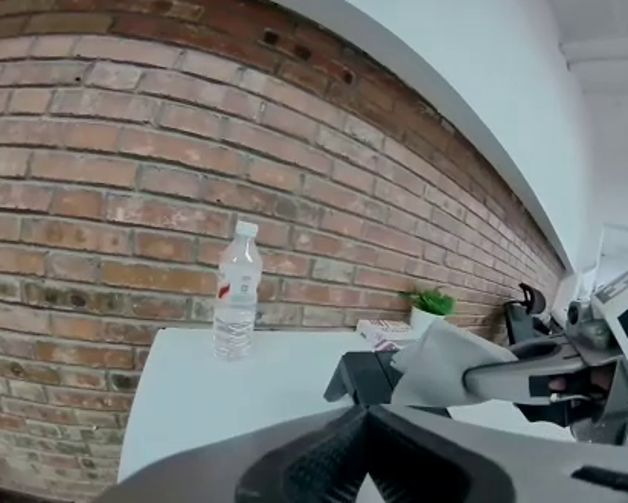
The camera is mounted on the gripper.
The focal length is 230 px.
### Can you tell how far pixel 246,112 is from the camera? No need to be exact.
0.44 m

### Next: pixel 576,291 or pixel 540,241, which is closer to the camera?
Pixel 540,241

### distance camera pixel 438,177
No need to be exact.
0.66 m

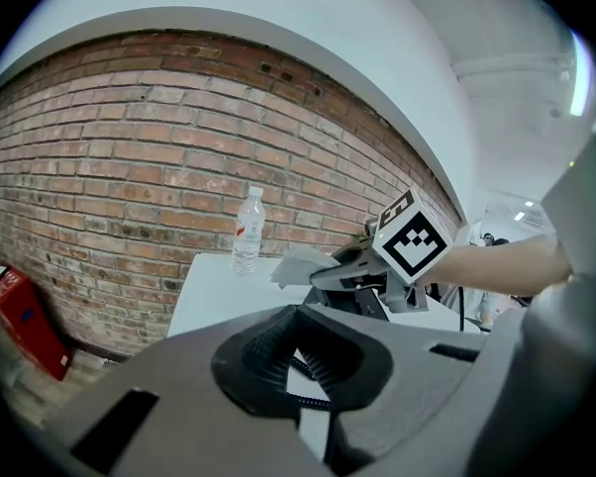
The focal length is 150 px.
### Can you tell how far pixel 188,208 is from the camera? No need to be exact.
0.37 m

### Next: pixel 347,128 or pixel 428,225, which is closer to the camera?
Pixel 428,225

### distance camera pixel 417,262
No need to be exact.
0.13 m

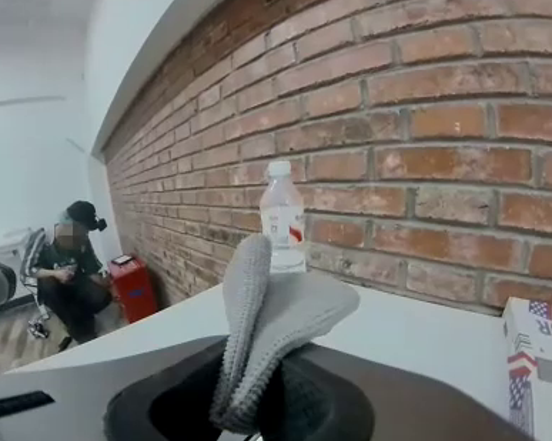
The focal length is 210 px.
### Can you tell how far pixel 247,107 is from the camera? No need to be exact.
0.48 m

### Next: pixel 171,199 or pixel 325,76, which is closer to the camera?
Pixel 325,76

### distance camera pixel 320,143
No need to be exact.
0.39 m

